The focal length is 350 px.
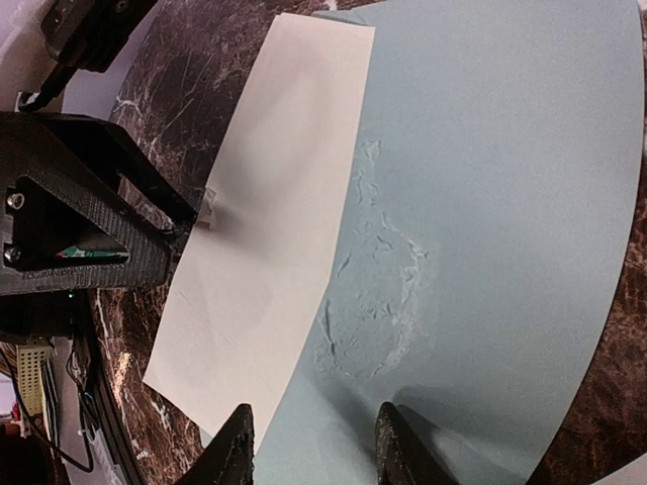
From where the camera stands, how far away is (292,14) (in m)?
0.151

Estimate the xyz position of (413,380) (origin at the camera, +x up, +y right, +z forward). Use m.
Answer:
(-0.039, 0.028, 0.090)

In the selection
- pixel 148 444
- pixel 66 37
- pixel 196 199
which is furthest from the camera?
pixel 148 444

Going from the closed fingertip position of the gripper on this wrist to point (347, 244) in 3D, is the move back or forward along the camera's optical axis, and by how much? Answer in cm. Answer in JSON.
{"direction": "forward", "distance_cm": 1.8}

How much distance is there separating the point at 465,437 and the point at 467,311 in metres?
0.035

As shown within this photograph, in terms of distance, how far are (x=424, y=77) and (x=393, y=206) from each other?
1.74 inches

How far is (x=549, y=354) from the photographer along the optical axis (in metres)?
0.068

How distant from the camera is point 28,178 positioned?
92mm

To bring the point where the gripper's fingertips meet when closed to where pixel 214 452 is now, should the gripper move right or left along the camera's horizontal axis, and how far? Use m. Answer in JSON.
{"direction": "left", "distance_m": 0.023}

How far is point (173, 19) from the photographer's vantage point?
290 mm

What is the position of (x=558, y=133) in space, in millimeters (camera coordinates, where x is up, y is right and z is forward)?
(28, 64, 72)

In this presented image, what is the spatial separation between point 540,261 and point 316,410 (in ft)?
0.280

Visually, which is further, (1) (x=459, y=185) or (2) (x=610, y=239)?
(1) (x=459, y=185)

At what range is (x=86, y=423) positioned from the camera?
310 millimetres

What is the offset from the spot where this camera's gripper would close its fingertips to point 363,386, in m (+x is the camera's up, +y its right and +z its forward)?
(0.008, 0.015, 0.007)

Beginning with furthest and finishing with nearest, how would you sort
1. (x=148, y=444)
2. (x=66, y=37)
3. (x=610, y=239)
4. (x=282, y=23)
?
1. (x=148, y=444)
2. (x=282, y=23)
3. (x=66, y=37)
4. (x=610, y=239)

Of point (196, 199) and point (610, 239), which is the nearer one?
point (610, 239)

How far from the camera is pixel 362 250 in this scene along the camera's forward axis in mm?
108

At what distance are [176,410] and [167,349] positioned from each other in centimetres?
3.8

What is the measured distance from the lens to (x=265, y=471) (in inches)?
4.85

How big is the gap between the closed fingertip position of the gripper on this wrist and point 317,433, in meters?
0.022

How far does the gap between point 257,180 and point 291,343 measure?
2.74 inches

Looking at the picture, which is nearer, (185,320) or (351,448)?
(351,448)

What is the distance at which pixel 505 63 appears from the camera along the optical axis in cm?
8.2

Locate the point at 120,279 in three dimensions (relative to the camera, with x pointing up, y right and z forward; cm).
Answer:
(-1.3, -6.8, 10.9)

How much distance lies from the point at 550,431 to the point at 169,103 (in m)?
0.291

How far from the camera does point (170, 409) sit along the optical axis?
0.599 feet
